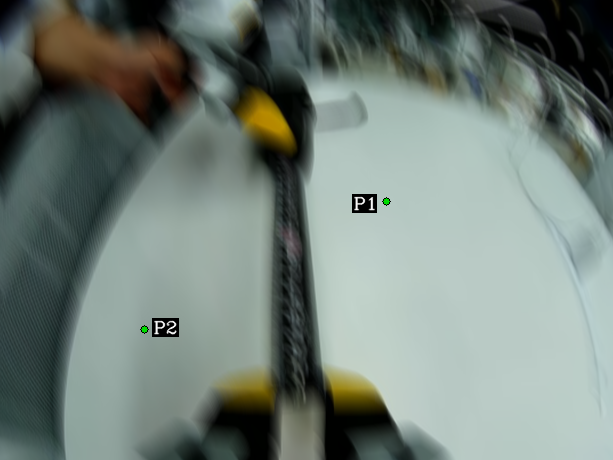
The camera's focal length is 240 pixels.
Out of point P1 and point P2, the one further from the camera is point P1.
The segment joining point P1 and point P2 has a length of 23 centimetres.
